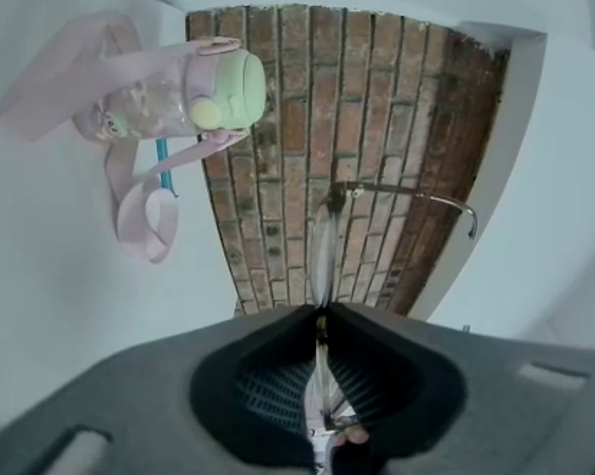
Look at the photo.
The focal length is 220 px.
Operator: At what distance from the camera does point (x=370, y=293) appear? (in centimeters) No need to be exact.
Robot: 86
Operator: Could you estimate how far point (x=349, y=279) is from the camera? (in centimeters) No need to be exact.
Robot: 78
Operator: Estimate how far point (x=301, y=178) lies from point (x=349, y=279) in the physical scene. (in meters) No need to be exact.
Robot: 0.44
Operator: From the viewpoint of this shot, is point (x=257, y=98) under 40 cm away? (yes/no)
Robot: Yes
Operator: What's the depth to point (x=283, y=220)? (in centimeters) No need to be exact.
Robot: 57
